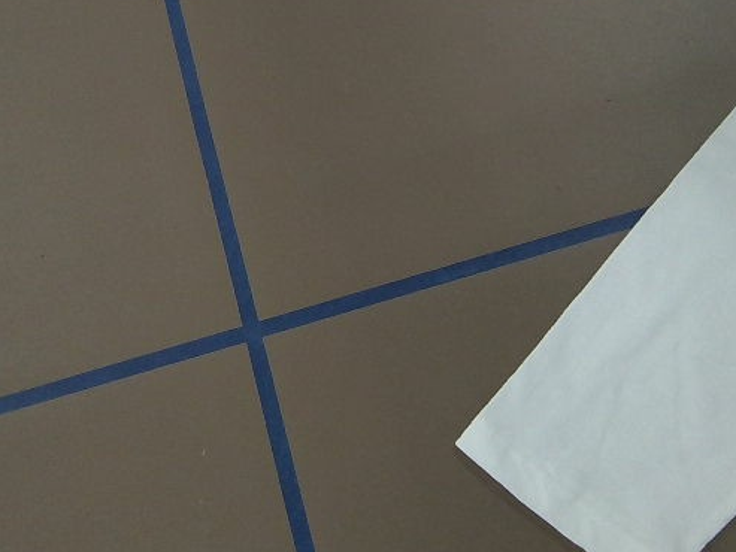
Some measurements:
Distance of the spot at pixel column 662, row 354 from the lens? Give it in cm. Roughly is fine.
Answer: It's 40cm away.
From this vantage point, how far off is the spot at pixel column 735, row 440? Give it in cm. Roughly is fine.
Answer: It's 39cm away.
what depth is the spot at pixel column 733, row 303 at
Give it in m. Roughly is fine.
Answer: About 0.41m from the camera.
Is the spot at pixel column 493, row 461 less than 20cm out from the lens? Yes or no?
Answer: no
